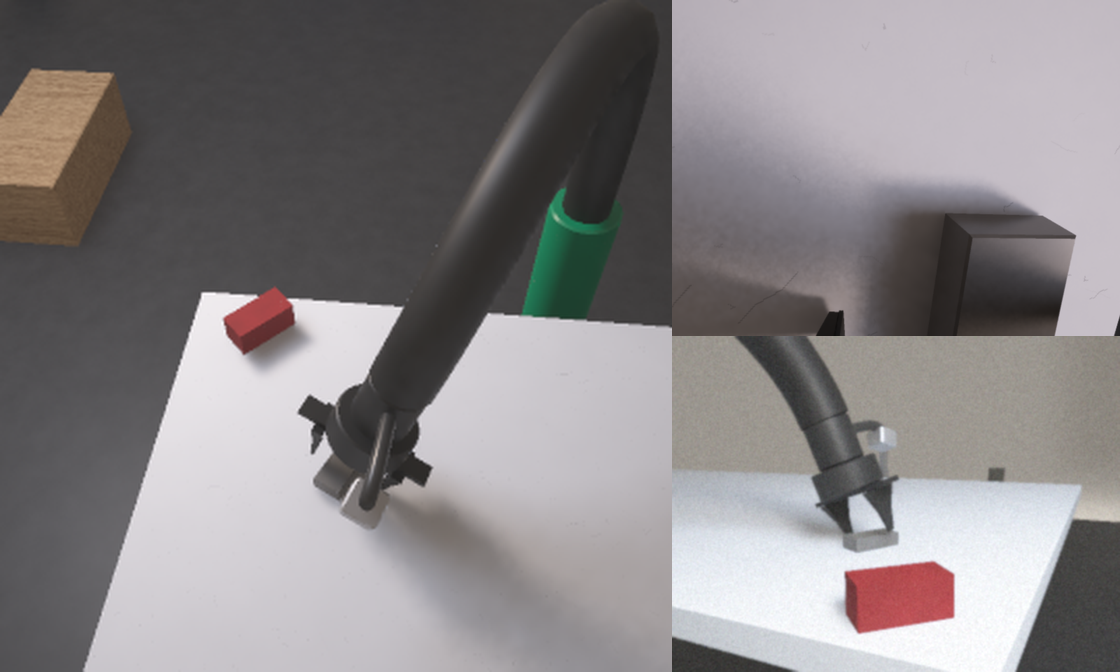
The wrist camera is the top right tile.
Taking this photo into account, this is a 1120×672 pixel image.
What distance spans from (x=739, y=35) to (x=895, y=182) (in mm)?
50

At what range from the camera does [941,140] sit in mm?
122

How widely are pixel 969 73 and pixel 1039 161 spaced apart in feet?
0.11

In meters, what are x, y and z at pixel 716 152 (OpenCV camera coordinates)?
(-0.041, -0.004, 0.107)

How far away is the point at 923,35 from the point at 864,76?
1.7 cm

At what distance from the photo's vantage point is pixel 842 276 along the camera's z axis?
123mm

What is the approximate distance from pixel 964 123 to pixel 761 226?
0.186ft

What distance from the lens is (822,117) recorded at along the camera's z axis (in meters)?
0.11

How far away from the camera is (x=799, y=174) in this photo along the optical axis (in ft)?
0.37

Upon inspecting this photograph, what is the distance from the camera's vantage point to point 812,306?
4.84 inches

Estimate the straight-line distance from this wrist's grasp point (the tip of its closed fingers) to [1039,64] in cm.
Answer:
6.9

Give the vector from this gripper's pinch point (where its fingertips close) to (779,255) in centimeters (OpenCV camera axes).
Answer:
(-5.1, -1.9, -0.6)

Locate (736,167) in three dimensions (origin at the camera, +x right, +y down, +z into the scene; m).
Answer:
(-0.037, 0.000, 0.109)

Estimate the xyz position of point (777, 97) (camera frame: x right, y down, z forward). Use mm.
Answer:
(-27, -16, 108)

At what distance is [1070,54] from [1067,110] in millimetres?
15

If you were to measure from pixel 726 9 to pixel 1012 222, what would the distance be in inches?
3.37

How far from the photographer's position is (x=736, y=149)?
10.8 cm

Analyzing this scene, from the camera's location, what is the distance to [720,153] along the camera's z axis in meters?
0.11

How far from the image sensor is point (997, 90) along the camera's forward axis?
4.84 inches

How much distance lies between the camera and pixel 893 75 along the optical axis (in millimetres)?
114
